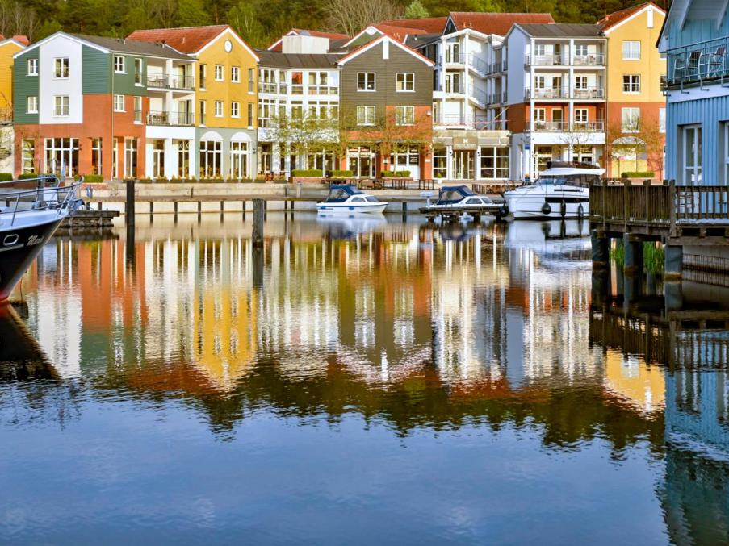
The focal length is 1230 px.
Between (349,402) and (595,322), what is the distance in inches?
349

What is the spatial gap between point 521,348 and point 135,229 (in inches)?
1489

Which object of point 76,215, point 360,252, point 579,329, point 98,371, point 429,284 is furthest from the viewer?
point 76,215

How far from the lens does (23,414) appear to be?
14.4 meters

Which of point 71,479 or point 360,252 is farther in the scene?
point 360,252

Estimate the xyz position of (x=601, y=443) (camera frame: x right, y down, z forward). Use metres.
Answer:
(2.49, 1.79, 12.93)

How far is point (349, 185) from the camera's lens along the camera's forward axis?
74.9m

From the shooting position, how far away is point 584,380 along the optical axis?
54.2 ft

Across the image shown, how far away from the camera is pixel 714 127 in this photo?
29.9 metres

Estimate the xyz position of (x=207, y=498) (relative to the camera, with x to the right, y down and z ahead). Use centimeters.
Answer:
(-141, 202, 1100)

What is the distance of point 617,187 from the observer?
98.7 feet

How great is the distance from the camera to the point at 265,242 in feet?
150

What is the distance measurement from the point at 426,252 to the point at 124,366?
24.6 m

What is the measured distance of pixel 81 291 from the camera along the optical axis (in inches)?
1095

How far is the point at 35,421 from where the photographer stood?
14.1m

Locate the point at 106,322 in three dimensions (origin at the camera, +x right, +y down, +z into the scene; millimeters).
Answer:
(-4665, 889, 22255)

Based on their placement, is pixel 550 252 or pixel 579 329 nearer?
pixel 579 329

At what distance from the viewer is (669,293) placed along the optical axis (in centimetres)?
2626

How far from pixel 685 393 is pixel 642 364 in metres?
2.23

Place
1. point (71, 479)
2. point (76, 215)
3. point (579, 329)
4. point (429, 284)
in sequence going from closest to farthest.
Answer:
point (71, 479)
point (579, 329)
point (429, 284)
point (76, 215)

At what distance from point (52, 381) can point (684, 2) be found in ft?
68.0

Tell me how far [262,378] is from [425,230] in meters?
40.3

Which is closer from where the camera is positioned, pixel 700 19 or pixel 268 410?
pixel 268 410
